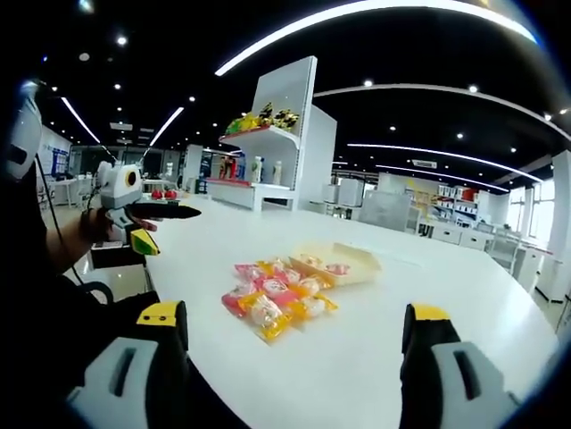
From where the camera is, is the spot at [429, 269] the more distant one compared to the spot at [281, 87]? No
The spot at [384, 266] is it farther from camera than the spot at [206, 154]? No
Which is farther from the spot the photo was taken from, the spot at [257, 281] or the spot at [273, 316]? The spot at [257, 281]
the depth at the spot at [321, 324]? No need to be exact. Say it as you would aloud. Nine inches
